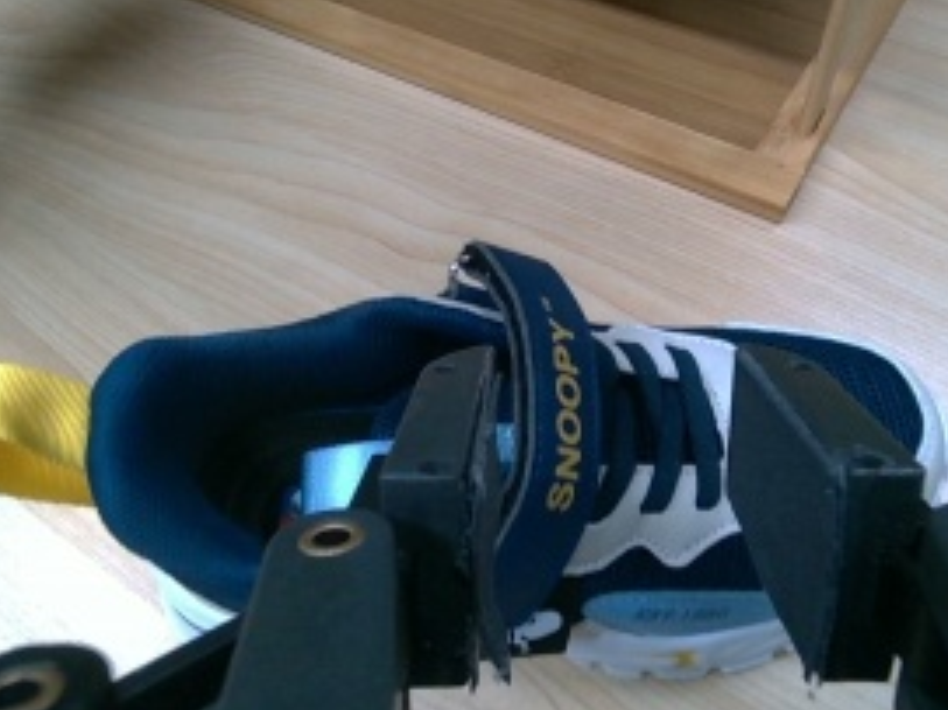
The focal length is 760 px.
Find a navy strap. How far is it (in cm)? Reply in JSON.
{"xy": [554, 365], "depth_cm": 15.7}
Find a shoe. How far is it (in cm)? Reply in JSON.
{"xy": [225, 410], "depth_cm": 17.7}
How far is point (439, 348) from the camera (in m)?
0.186
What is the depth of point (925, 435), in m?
0.191
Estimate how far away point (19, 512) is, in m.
0.253
